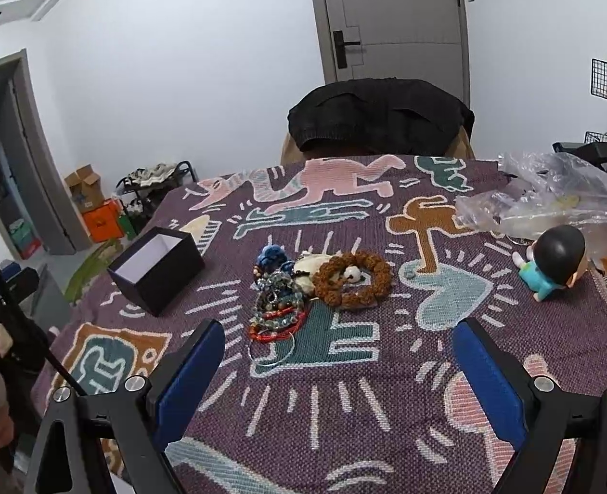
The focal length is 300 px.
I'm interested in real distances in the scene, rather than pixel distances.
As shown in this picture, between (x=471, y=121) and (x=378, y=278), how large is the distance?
26.74 inches

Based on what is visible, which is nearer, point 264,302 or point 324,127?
point 264,302

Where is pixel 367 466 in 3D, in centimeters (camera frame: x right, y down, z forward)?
(4.3, 17.1, 18.1)

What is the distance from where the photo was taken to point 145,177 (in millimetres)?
1837

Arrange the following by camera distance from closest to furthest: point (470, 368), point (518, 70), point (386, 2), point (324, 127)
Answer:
point (470, 368) → point (324, 127) → point (518, 70) → point (386, 2)

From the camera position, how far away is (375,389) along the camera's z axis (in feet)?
0.767

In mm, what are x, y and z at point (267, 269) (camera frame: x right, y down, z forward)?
(-46, 29, 381)

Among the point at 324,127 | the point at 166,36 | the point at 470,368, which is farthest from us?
the point at 166,36

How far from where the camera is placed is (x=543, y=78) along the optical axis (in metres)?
0.693

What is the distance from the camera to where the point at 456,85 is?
1.443 metres

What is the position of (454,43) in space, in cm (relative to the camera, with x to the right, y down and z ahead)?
(85.5, -121.2, 128.3)

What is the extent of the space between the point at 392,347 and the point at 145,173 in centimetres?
209.6

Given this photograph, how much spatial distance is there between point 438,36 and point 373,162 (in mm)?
1428

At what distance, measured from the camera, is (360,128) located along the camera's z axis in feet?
2.405

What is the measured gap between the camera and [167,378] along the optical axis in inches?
2.98

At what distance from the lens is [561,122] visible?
0.671 meters

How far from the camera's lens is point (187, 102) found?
1.714m

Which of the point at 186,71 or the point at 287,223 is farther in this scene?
the point at 186,71

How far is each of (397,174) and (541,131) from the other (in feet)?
2.757

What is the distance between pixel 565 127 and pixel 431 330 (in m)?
0.979

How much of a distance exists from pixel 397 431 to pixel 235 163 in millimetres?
1977

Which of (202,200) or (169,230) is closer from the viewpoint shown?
(169,230)

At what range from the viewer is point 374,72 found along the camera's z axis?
1490 mm
